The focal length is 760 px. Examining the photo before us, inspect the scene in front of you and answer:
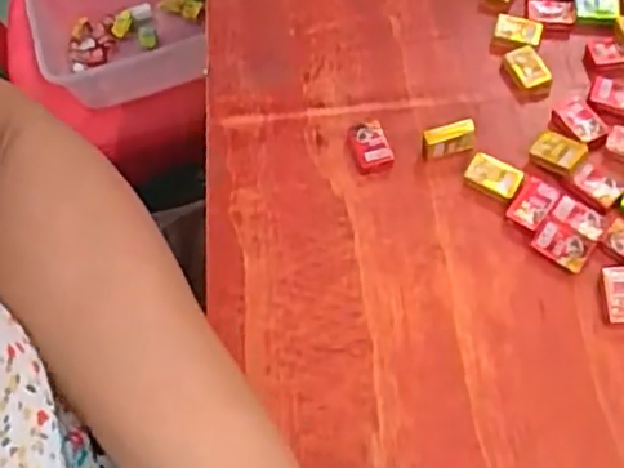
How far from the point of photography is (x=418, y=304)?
0.346 meters

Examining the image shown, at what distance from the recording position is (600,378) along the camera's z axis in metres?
0.322

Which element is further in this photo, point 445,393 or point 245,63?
point 245,63

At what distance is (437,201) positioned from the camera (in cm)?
36.5

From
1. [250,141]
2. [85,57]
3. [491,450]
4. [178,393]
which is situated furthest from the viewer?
[85,57]

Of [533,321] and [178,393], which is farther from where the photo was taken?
[533,321]

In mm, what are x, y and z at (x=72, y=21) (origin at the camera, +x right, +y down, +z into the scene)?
(-248, -221, 790)

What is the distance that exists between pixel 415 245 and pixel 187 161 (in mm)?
479

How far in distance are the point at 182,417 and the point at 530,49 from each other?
0.256 m

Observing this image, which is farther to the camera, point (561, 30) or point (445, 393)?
point (561, 30)

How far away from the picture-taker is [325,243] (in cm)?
36.1

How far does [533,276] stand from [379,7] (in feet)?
0.587

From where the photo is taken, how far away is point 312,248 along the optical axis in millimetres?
360

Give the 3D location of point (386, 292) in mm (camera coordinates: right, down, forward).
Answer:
(34, 26, 347)

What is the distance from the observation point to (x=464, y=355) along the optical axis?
334 millimetres

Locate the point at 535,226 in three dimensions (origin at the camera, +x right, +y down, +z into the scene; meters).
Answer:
(0.104, -0.004, 0.348)

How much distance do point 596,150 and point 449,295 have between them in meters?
0.107

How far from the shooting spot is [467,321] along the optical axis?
34.0cm

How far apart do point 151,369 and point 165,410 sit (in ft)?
0.052

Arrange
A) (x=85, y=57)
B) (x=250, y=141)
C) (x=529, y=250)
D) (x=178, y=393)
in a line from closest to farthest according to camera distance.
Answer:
(x=178, y=393), (x=529, y=250), (x=250, y=141), (x=85, y=57)

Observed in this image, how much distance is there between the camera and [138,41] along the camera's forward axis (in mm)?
775

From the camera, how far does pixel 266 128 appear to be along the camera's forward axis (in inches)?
15.38

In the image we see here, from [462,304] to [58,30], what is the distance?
23.53 inches
